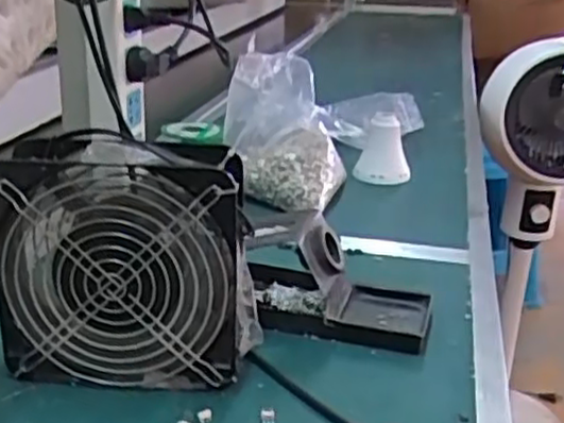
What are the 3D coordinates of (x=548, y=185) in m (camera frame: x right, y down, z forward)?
(0.476, -0.047, 1.389)

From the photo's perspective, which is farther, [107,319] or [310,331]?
[310,331]

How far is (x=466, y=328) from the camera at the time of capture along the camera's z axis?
1.905 feet

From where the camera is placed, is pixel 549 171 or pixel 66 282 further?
pixel 549 171

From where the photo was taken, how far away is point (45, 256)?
1.476 feet

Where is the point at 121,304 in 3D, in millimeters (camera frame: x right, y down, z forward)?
(-97, 56, 458)

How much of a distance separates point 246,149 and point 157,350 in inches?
15.26

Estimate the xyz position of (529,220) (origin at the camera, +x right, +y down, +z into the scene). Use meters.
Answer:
(0.467, 0.017, 1.464)

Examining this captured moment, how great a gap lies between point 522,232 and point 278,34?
0.978m

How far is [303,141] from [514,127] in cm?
65.0

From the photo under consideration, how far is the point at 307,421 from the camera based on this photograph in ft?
1.496

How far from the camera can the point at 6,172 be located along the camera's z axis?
435mm

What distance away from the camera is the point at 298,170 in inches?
29.88

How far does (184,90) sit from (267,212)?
41.6 centimetres

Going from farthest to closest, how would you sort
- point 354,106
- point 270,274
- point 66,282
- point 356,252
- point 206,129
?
point 354,106 > point 206,129 > point 356,252 > point 270,274 > point 66,282

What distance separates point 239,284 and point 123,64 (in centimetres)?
28.1

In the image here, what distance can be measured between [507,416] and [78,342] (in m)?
0.266

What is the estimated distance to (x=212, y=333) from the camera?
18.57 inches

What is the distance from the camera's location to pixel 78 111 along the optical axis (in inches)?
26.50

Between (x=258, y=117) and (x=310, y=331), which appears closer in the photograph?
(x=310, y=331)

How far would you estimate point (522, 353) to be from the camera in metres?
1.847

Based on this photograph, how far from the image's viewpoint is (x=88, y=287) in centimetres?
45.6

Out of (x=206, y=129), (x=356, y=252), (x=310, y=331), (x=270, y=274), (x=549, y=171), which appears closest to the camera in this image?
(x=310, y=331)
